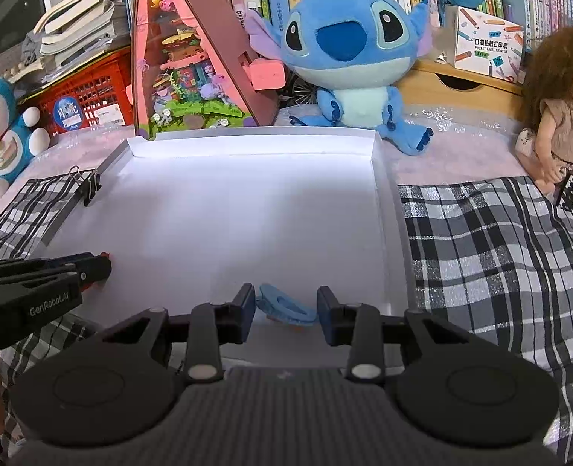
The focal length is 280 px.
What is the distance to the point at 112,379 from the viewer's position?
0.155 feet

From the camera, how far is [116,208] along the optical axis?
9.73 inches

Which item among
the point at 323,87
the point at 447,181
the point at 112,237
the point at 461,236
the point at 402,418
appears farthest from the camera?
the point at 323,87

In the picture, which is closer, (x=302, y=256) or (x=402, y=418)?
(x=402, y=418)

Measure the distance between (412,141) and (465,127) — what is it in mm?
128

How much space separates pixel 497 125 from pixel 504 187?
0.563 ft

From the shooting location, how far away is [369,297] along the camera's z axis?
0.565 ft

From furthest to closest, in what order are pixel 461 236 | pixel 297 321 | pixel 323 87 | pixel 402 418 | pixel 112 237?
1. pixel 323 87
2. pixel 112 237
3. pixel 461 236
4. pixel 297 321
5. pixel 402 418

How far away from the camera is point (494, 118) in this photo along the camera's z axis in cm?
30.2

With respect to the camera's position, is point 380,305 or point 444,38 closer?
point 380,305

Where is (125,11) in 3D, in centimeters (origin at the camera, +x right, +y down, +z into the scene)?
(-24.6, -33.4, 27.1)

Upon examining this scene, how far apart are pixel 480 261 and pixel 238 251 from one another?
0.183 metres

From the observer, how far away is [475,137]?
29.7cm

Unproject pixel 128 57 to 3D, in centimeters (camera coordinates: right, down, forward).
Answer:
(-25.1, -27.6, 32.6)

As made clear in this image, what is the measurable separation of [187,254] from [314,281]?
0.322 ft

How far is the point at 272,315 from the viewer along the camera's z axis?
161 millimetres

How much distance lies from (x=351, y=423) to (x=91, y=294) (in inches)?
8.72

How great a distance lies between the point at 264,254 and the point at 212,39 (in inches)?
8.66

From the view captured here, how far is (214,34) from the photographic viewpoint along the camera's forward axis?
0.231 meters

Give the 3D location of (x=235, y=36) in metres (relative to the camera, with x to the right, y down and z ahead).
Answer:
(-0.059, -0.226, 0.264)

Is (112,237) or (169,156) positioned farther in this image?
(169,156)

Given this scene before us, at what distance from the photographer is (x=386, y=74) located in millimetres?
234

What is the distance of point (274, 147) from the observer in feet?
0.915
